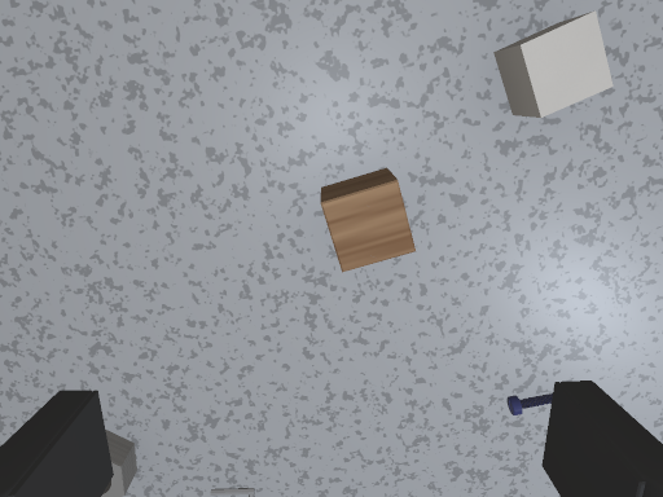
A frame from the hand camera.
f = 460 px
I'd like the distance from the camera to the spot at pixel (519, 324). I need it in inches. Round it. Around 11 inches.
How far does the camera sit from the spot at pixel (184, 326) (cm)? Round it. It's roughly 27 centimeters from the lens.
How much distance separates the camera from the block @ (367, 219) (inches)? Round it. 8 inches from the camera.
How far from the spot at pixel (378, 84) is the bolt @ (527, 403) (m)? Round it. That's roughly 0.21 meters.
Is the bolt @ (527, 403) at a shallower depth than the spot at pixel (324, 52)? no
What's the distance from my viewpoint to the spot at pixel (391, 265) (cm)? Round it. I'd estimate 26 centimeters.
